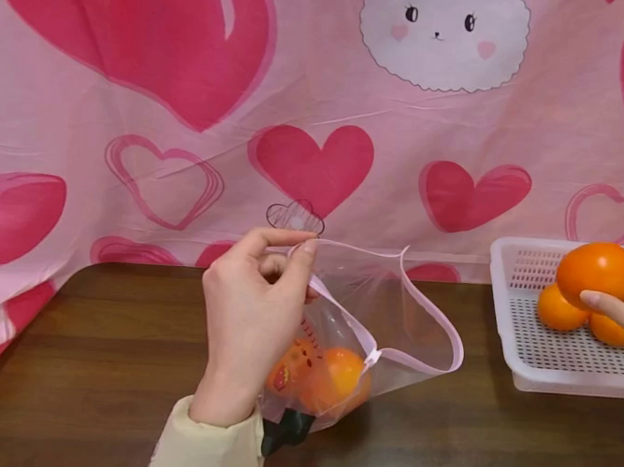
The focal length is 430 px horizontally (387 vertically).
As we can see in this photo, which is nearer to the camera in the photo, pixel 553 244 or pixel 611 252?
pixel 611 252

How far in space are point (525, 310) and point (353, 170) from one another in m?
0.349

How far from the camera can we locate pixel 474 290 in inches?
26.48

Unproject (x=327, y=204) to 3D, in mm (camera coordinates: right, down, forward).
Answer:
(23, -46, 625)

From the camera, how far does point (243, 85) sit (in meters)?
0.519

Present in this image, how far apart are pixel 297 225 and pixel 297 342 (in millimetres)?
257

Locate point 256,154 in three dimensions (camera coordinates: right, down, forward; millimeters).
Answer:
(-65, -111, 599)

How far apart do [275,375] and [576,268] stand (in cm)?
33.9

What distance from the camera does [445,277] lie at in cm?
65.8

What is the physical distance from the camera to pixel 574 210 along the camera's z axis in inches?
21.80

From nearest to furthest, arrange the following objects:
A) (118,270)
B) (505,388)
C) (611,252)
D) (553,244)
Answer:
(611,252)
(505,388)
(553,244)
(118,270)

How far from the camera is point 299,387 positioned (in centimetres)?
43.2

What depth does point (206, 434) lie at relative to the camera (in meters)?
0.301

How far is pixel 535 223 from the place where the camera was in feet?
1.906

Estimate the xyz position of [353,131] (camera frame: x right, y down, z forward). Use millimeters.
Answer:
(53, -142, 556)

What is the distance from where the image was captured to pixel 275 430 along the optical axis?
34.0cm

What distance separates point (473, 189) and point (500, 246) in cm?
10.8

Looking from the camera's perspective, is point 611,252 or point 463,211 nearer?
point 611,252

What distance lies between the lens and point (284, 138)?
0.579 m

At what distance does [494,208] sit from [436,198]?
8.7 centimetres

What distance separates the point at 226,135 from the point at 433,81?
25.6 cm

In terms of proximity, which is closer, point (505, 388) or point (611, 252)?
point (611, 252)

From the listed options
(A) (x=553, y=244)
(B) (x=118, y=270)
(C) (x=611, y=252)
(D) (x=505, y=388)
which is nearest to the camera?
(C) (x=611, y=252)
